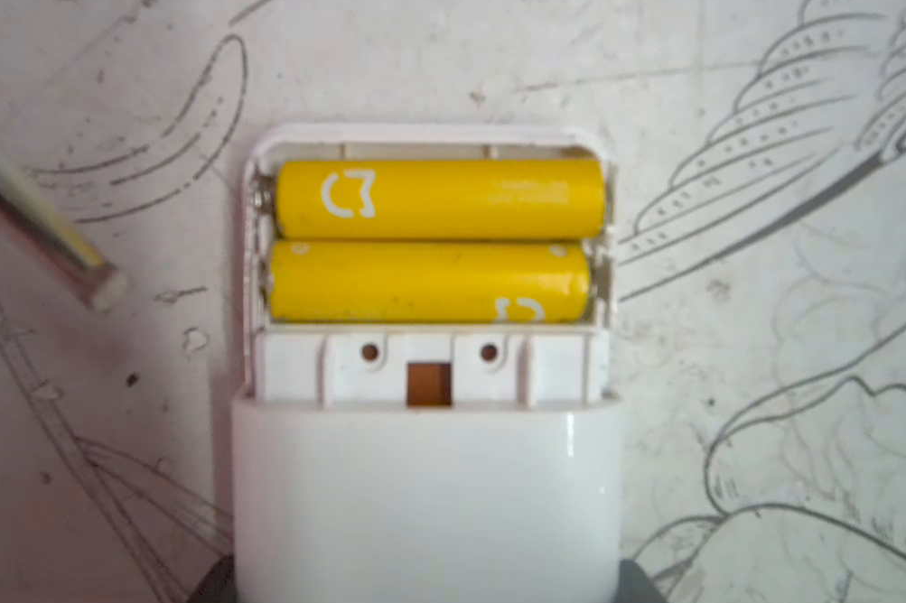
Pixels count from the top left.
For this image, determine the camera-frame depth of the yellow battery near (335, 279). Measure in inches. 3.1 inches, roughly.
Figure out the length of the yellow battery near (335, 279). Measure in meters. About 0.042 meters, I think.
